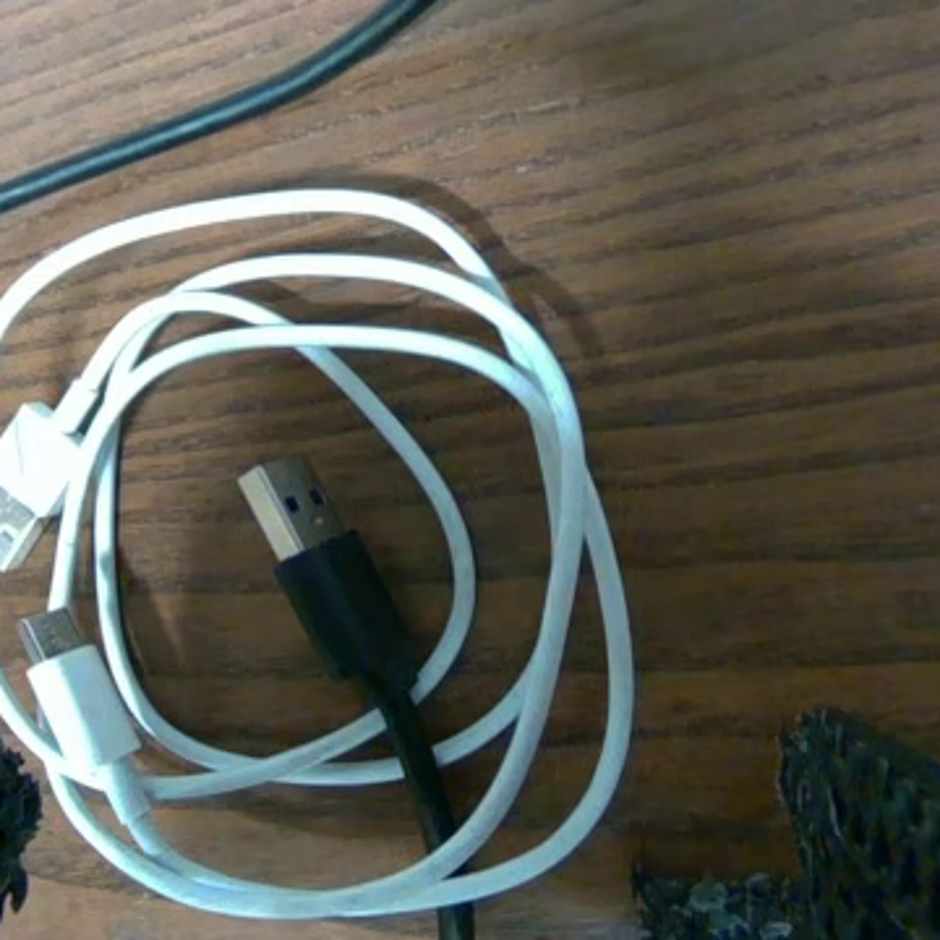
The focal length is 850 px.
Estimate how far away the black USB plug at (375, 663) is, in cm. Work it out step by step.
Actual span ≈ 5.2 cm
Endpoints: (267, 463), (445, 791)
Span in the image = sqrt((445 - 267)^2 + (791 - 463)^2) = 373 px
Distance from the camera = focal length * actual span / span in the image = 850 * 5.2 / 373 = 11.8 cm
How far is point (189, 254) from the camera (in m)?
0.139
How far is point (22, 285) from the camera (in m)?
0.142
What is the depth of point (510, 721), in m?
0.113
